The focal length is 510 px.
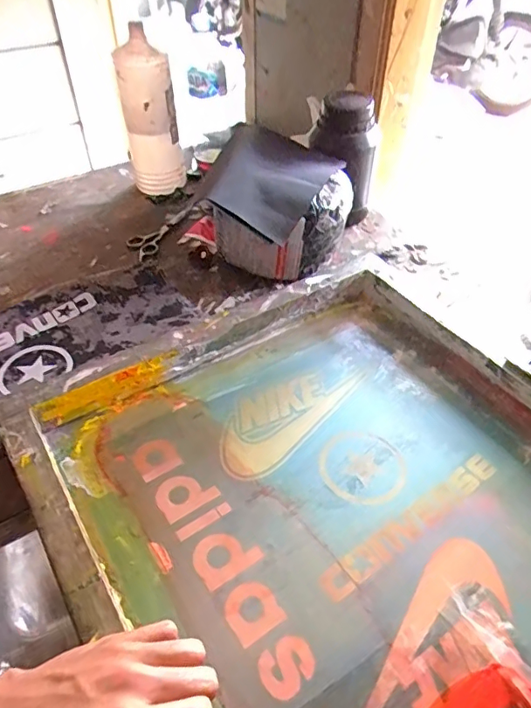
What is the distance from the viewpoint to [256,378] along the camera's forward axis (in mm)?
549

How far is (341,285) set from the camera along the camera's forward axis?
0.622m

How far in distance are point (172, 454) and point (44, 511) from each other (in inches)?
4.86

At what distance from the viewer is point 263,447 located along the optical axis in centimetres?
48.6

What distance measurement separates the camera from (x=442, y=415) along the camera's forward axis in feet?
1.691

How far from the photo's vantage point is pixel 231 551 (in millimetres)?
411

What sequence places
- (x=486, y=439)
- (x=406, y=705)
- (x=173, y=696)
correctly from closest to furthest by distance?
(x=173, y=696)
(x=406, y=705)
(x=486, y=439)

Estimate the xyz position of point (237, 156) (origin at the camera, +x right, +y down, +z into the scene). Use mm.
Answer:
(-33, -239, 619)

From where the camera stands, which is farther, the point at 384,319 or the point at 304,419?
the point at 384,319

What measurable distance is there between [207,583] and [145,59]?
0.656m

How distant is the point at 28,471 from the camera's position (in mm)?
413

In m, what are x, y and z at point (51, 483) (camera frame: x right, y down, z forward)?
(-0.170, 0.103, 0.406)

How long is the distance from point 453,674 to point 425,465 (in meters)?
0.168

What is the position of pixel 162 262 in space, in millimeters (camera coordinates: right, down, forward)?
(-142, -125, 704)

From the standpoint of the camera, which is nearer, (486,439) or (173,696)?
(173,696)

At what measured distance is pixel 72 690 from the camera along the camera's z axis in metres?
0.272

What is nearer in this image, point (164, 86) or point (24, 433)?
point (24, 433)

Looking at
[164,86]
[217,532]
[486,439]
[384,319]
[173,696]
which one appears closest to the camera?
[173,696]

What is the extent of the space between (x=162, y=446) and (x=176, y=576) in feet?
0.413

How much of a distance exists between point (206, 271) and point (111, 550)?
402 mm

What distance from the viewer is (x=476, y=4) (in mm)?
2270

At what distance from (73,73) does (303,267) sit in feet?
4.509

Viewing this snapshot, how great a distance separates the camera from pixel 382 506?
443 millimetres
